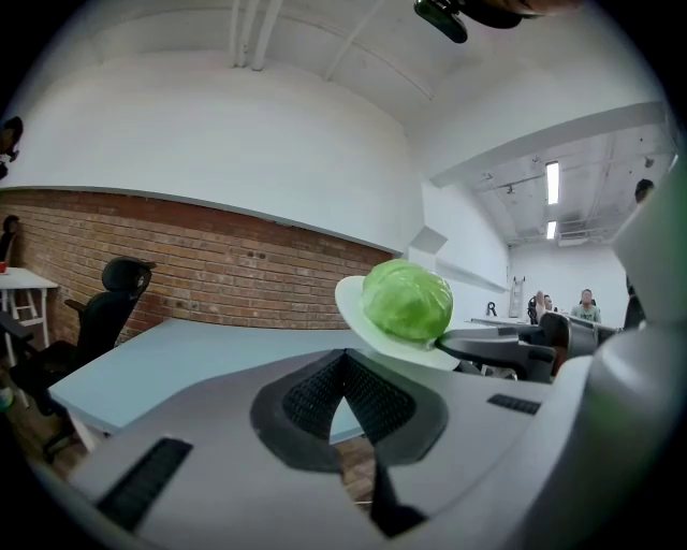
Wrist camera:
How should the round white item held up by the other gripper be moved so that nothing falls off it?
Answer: Slowly, keeping it level
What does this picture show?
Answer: A wide-angle view over a gripper's jaws shows another gripper holding a white plate with a green cabbage near a light-coloured table, in a room with a brick and white wall and people in the background.
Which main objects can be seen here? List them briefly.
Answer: Cabbage, white plate, grippers, table, office chair
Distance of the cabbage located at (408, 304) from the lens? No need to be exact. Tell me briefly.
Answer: Roughly 14 cm from the viewpoint.
